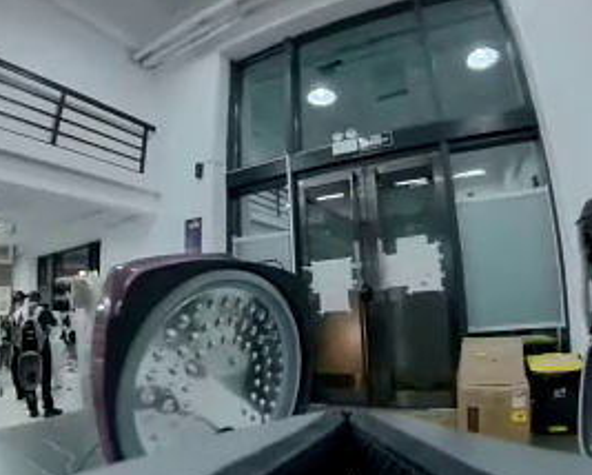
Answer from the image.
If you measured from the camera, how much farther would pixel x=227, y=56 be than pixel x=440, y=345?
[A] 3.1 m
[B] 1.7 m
[B] 1.7 m

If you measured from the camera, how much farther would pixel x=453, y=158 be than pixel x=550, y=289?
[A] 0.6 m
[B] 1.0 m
[A] 0.6 m

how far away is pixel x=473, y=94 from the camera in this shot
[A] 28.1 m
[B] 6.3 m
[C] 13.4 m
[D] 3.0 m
[D] 3.0 m

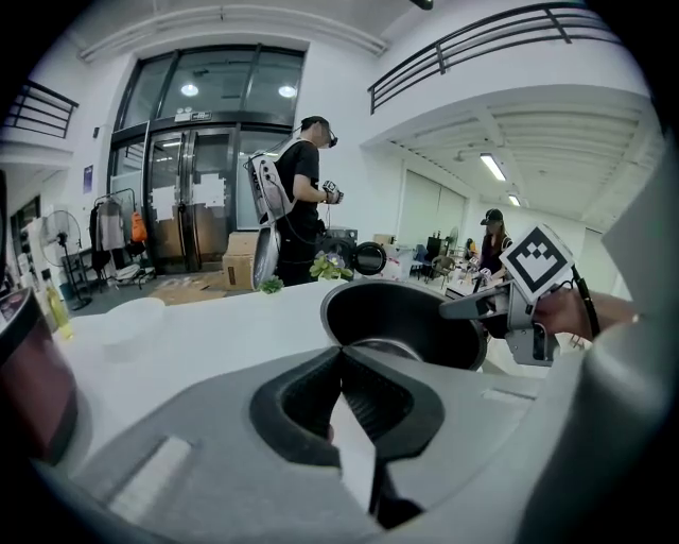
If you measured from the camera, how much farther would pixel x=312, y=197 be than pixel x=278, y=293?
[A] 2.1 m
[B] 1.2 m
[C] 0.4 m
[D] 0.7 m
[C] 0.4 m

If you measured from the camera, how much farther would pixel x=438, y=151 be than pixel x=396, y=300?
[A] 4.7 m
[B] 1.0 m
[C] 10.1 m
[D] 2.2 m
[D] 2.2 m

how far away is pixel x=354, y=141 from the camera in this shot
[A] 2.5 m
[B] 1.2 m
[A] 2.5 m

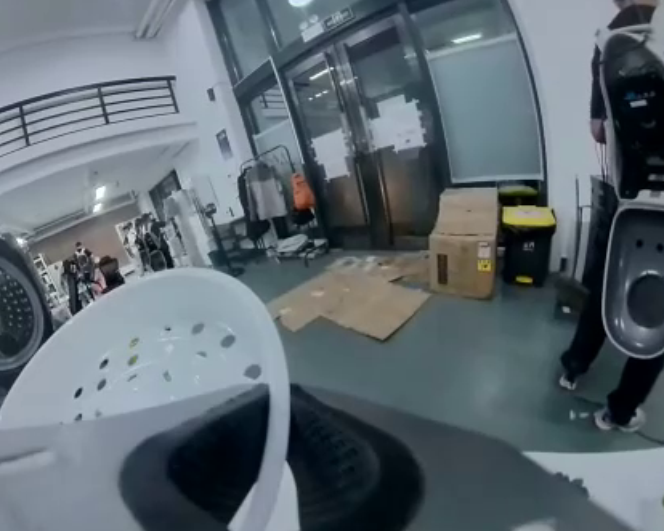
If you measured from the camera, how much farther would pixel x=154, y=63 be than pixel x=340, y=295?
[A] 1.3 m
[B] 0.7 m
[B] 0.7 m

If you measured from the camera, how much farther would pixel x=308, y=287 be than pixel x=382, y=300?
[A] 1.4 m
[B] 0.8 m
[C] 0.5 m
[C] 0.5 m

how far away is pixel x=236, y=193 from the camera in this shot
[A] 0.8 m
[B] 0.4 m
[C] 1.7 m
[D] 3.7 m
[D] 3.7 m

